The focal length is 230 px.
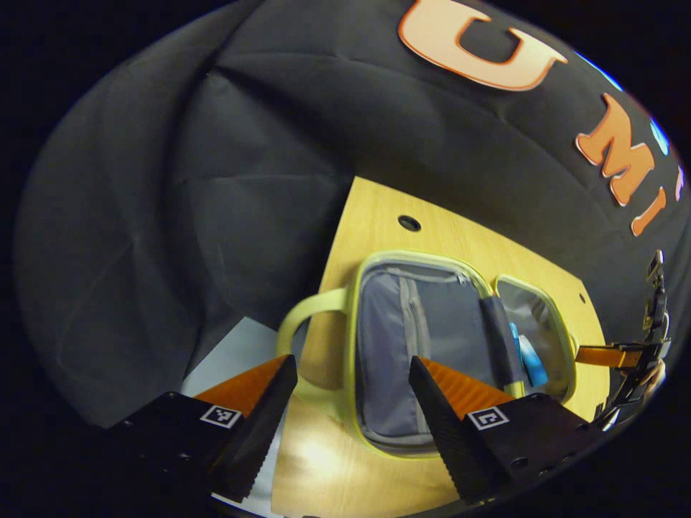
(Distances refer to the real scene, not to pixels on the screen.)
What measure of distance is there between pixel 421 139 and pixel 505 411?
0.512m

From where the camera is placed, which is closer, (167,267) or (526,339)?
(526,339)

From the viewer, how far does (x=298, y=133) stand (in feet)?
1.430

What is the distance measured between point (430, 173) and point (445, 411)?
538 mm

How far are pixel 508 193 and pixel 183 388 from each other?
4.688 ft

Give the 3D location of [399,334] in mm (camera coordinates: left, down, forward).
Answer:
(-64, 102, 254)

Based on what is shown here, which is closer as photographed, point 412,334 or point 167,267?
point 412,334

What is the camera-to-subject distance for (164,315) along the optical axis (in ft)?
1.581

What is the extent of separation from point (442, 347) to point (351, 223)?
0.970ft

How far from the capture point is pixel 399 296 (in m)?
0.294

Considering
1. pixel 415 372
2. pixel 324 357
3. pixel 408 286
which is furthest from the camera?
pixel 408 286

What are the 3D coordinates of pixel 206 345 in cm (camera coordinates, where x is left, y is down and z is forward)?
(60.4, 41.9, 80.0)

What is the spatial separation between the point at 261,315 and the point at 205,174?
66.7 cm

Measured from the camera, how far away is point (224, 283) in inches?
27.07

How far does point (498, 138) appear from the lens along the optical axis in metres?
0.343

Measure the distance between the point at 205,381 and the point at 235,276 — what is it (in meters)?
0.612

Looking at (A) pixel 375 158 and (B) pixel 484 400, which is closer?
(B) pixel 484 400

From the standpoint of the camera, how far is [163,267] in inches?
17.38

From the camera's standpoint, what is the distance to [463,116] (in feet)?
1.083

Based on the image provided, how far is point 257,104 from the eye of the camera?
35.3cm

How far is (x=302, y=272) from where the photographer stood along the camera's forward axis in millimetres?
771

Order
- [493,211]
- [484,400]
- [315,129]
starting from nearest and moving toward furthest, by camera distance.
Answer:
[484,400], [315,129], [493,211]

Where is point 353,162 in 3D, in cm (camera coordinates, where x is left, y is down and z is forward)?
(-1.6, -26.2, 50.5)
